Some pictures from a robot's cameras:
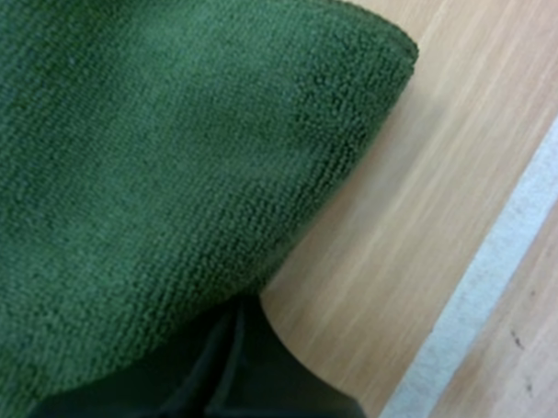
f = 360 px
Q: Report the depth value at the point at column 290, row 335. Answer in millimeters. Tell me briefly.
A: Roughly 120 millimeters from the viewpoint.
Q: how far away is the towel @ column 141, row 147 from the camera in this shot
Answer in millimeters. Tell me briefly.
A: 110 millimeters or so.
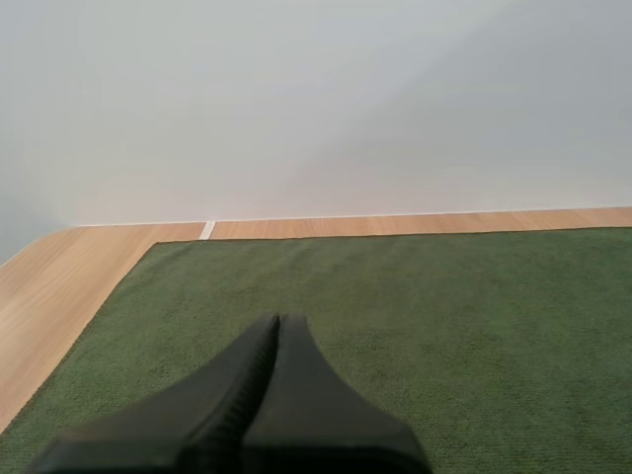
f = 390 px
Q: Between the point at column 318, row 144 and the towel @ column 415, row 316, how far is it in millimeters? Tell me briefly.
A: Looks like 228 millimeters.
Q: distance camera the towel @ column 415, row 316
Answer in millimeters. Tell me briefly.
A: The camera is 327 millimeters from the towel @ column 415, row 316.
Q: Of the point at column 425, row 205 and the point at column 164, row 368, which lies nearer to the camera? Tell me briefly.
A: Looks like the point at column 164, row 368.
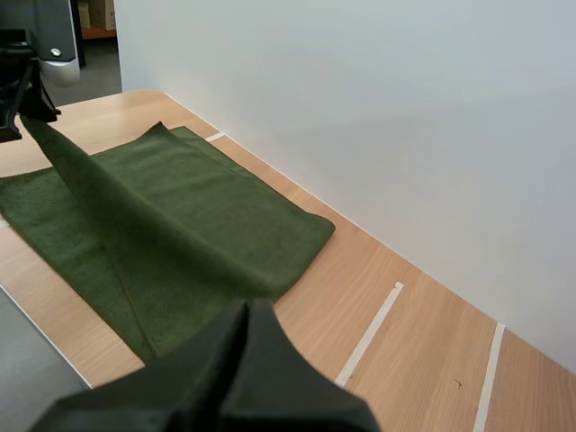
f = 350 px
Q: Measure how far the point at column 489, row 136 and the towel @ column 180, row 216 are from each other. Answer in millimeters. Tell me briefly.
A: Looks like 439 millimeters.
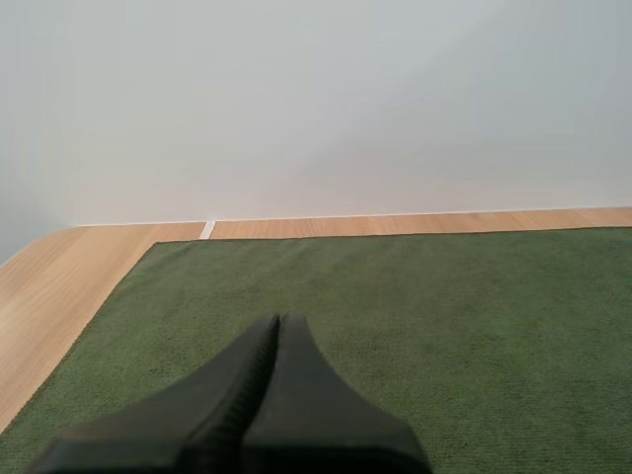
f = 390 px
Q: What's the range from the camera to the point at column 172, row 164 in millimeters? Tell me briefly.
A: It's roughly 461 millimeters from the lens.
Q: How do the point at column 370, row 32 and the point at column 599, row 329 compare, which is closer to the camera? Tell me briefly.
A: That would be the point at column 599, row 329.
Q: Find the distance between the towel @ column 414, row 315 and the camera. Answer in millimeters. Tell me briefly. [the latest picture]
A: Roughly 327 millimeters from the viewpoint.
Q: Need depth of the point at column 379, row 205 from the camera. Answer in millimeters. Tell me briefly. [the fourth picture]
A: I'd say 490 millimeters.
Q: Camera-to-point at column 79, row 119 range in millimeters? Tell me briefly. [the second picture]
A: Looks like 430 millimeters.
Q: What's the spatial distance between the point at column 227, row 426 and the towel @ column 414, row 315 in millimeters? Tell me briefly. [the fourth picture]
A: Looks like 285 millimeters.
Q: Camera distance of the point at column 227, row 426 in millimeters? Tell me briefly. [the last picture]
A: It's roughly 62 millimeters from the lens.
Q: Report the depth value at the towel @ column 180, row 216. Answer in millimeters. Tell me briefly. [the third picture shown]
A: It's roughly 525 millimeters from the lens.
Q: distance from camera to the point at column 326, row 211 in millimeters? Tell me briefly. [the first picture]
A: Somewhere near 124 millimeters.
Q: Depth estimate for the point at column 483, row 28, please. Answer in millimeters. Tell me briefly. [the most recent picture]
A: 385 millimeters.
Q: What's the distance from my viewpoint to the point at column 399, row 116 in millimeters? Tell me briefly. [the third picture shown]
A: I'd estimate 494 millimeters.
